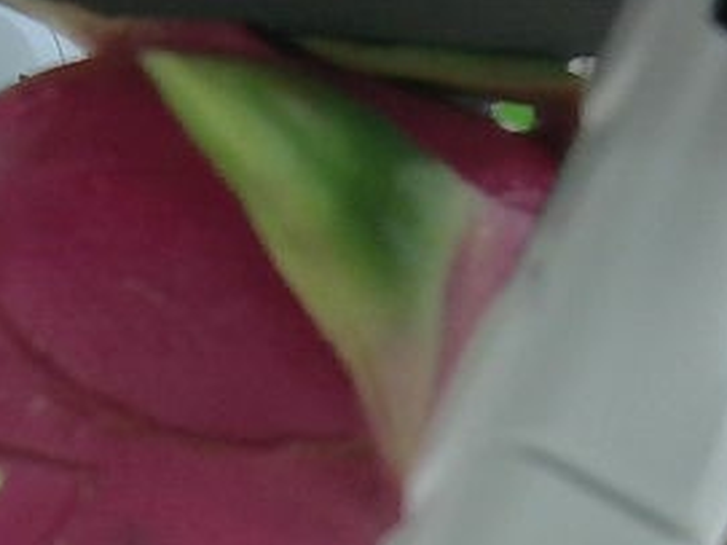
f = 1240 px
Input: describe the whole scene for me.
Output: a dragon fruit with deep pink skin fills most of the view, with a green and yellow pointed scale folding over it. a pale grey piece, probably part of the gripper, cuts across the right side. the background at the top is mostly dark, with a bit of white in the left corner and a small bright green spot toward the right.
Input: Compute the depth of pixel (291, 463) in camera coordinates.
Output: 4.6 in
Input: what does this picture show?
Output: a blurry close-up of a pink dragon fruit with a green-tipped scale, next to a pale grey piece that looks like part of the gripper.
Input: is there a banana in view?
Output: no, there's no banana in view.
